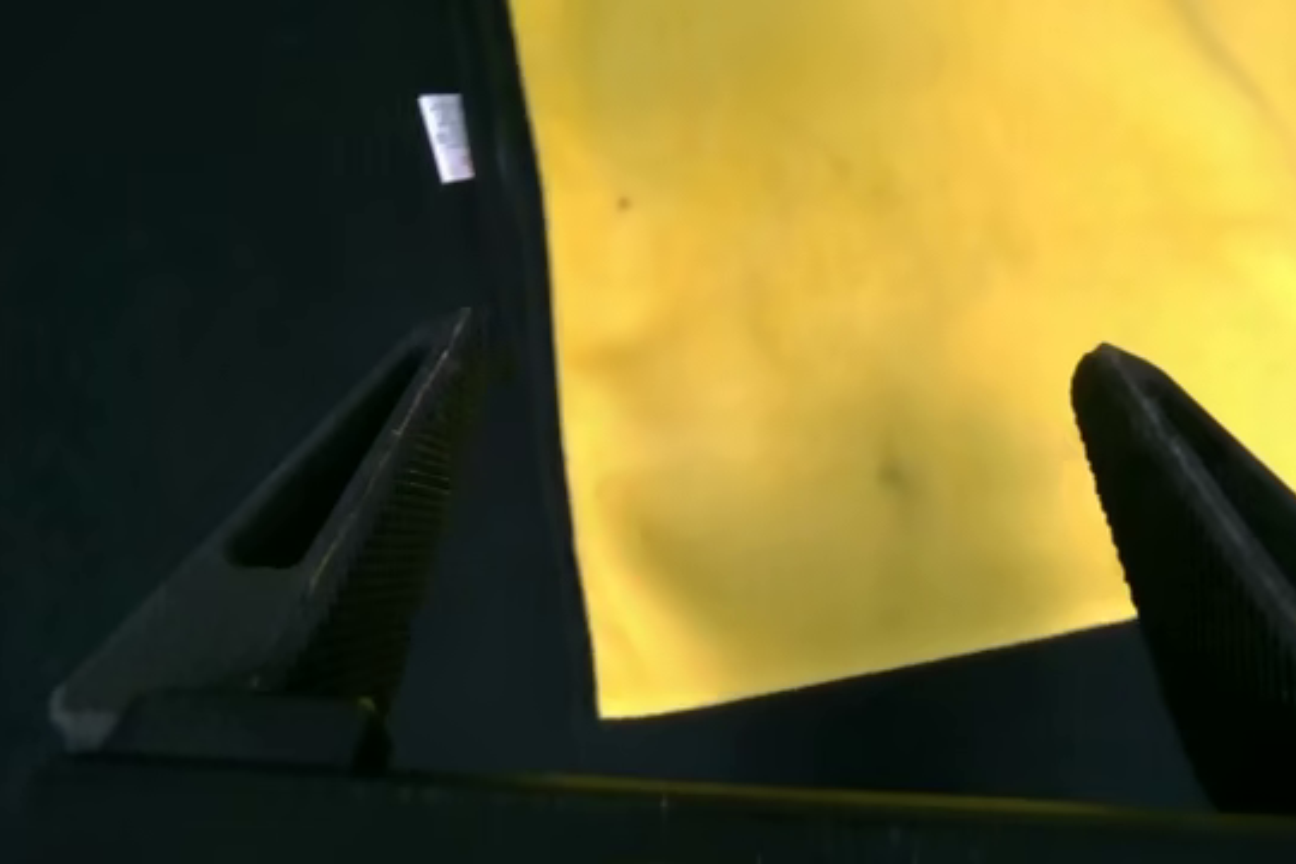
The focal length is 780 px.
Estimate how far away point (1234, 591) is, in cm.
8.0
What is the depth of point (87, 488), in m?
0.22
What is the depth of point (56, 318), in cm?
21.8
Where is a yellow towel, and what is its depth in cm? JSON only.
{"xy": [896, 193], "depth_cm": 24.2}
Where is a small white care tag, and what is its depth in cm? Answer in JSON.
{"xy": [438, 104], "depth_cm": 22.8}
